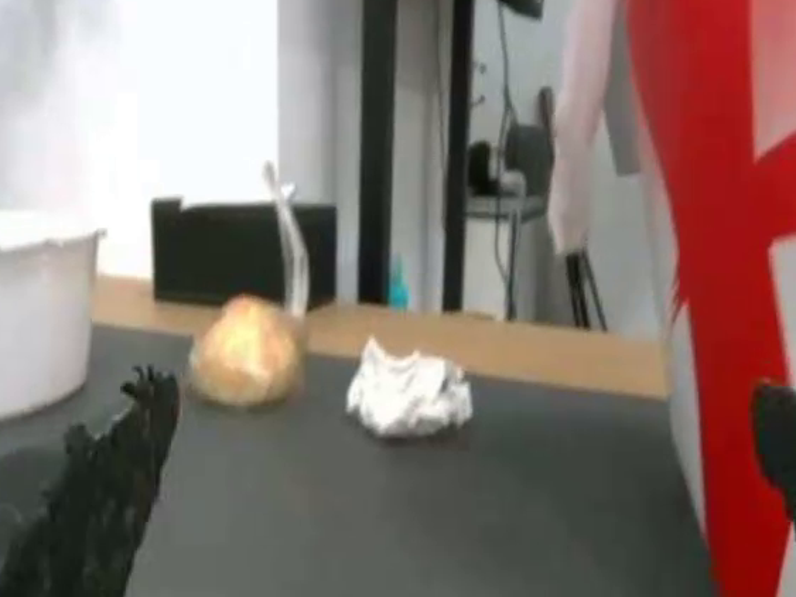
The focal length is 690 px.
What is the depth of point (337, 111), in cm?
113.0
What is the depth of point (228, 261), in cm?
88.6
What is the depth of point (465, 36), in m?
1.458
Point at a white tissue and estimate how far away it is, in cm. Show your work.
Location: (416, 395)
Opposite edges: (352, 380), (470, 415)
Size in pixels = √((470 − 352)² + (415 − 380)²) = 123 px
True size ≈ 8.7 cm
Distance from the camera = focal length × true size ÷ size in pixels = 690 × 8.7 ÷ 123 = 48.8 cm
